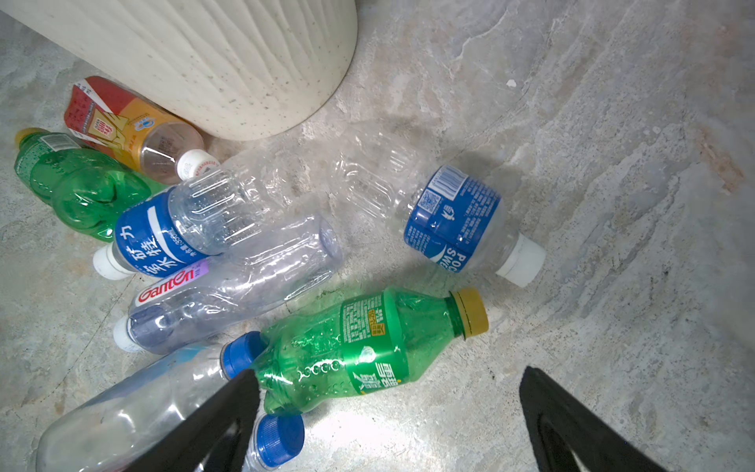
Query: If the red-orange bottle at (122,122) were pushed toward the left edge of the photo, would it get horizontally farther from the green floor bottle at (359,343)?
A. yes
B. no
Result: A.
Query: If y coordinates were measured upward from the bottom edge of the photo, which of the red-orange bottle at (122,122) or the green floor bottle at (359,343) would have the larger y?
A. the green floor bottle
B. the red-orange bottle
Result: B.
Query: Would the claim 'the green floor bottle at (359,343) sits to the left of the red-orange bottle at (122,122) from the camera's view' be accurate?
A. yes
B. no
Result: B.
